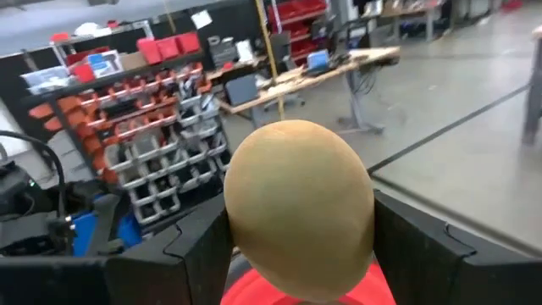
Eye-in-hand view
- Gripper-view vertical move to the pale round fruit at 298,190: up
